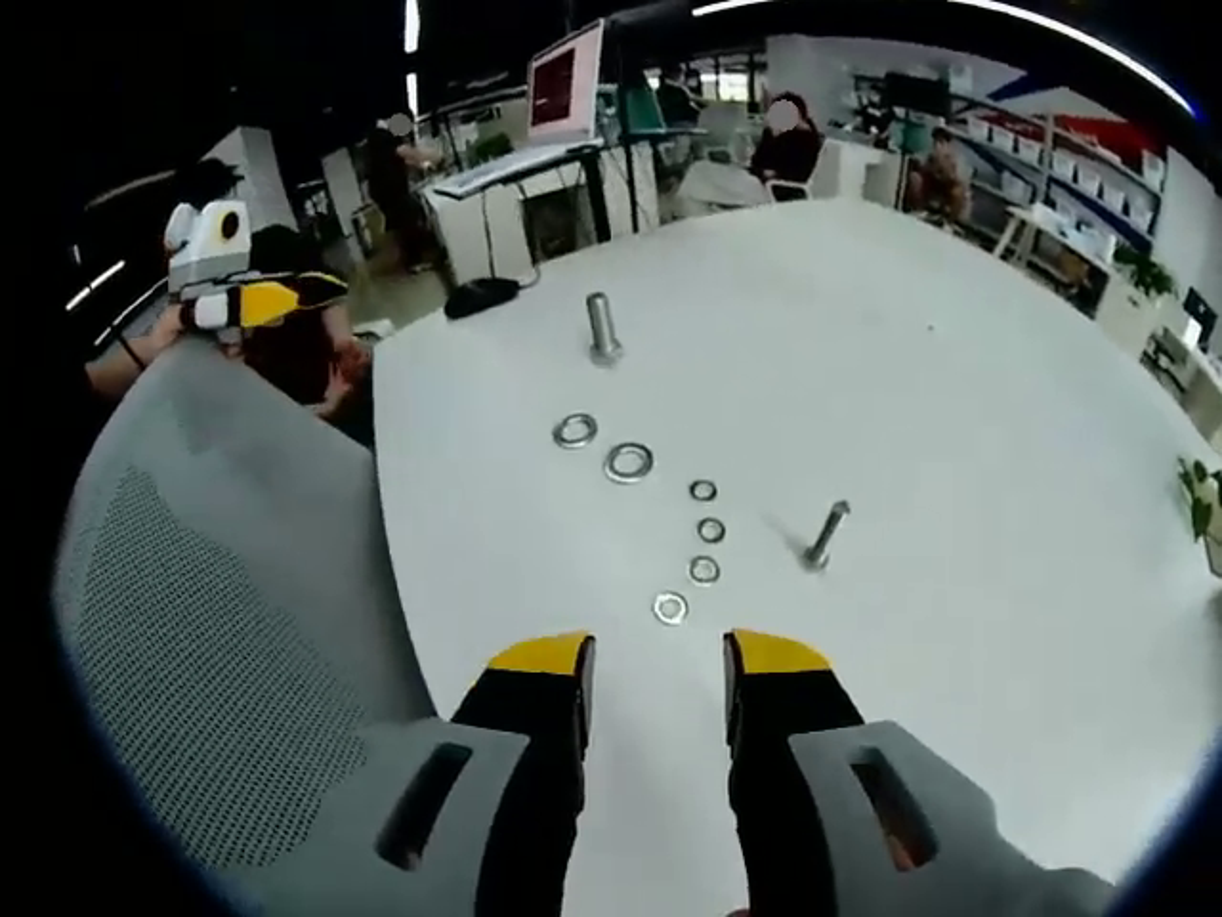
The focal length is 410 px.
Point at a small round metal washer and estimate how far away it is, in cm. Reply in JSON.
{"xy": [631, 459], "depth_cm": 29.9}
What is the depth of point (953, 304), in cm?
43.2
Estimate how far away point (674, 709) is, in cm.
18.1
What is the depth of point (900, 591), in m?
0.203
